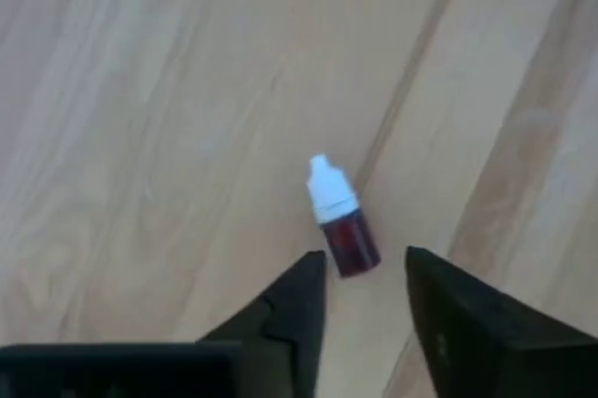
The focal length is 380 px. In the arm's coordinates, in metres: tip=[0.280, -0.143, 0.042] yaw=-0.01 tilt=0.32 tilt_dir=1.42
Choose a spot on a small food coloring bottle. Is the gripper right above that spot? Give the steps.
Small food coloring bottle: at (341, 221)
Going straight down, the gripper lands at: (349, 236)
Error right in the image: about -0.003 m
Error up in the image: about 0.007 m
Image right, in the arm's axes = (cos(yaw), sin(yaw)) = (cos(-0.01), sin(-0.01)) = (1.000, -0.010)
Image up, in the arm's axes = (-sin(yaw), cos(yaw)) = (0.010, 1.000)
Move = error right * image right + error up * image up = -0.003 * (1.000, -0.010) + 0.007 * (0.010, 1.000) = (-0.003, 0.007) m
Goal = tip + move = (0.280, -0.143) + (-0.003, 0.007) = (0.277, -0.136) m
Distance to move = sqrt((-0.003)^2 + 0.007^2) = 0.008 m
Lined up (within 0.02 m)? 0.008 < 0.02, so yes
